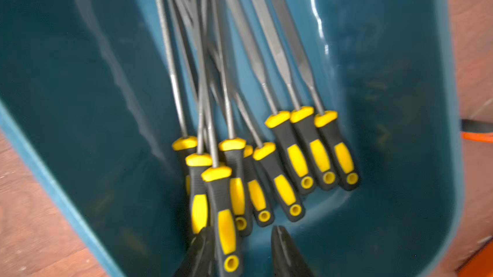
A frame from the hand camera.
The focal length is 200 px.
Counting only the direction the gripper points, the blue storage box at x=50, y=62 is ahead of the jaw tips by 0.016 meters.
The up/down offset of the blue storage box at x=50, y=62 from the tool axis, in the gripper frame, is 0.075 meters up.
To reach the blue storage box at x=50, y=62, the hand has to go left.
